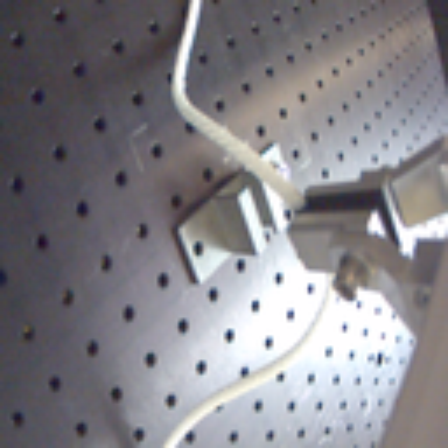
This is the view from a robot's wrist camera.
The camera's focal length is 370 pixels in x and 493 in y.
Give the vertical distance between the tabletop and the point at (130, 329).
Its height is 0.000m.
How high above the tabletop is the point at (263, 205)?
It's 0.021m up.
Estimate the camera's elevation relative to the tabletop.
It's 0.187m up.
